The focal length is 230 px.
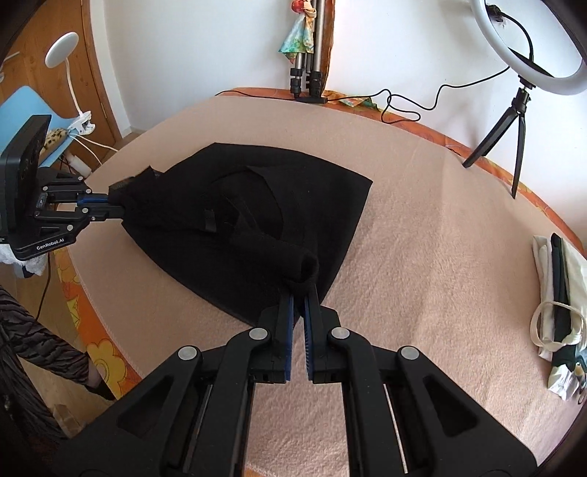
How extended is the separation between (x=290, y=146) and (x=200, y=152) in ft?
0.409

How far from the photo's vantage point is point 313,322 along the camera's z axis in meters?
0.083

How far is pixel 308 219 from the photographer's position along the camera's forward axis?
19.0 centimetres

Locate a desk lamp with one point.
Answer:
(62, 43)

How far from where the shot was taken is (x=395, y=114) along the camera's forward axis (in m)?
0.416

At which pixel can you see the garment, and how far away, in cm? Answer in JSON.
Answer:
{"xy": [249, 219], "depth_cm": 18.1}

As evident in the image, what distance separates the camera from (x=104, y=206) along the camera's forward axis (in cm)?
16.6

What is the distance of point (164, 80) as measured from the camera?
2.262 feet

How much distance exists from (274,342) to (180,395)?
0.038m

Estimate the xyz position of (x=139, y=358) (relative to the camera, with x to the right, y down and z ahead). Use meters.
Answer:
(-0.114, 0.092, 0.115)

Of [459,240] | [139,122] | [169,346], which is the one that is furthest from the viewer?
[139,122]

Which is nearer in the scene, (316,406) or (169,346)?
(316,406)

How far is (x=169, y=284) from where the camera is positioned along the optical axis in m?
0.157

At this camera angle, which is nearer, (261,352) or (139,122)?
(261,352)

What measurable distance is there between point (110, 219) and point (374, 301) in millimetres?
296

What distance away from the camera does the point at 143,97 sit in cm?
83.3

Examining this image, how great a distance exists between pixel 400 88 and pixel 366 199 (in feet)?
1.231

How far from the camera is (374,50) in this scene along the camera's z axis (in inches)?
13.81

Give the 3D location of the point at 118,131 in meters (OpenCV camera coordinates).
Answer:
(-1.260, -0.713, 1.106)
